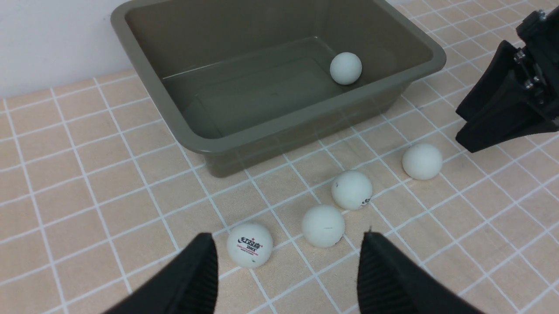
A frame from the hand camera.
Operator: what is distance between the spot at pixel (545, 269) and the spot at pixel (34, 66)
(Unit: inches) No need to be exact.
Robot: 23in
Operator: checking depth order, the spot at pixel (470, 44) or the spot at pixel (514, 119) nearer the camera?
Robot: the spot at pixel (514, 119)
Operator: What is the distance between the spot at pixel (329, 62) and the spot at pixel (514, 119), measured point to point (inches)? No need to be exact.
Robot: 11in
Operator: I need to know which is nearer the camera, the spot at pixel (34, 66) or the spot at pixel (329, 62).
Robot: the spot at pixel (34, 66)
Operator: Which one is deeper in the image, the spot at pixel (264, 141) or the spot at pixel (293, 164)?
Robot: the spot at pixel (293, 164)
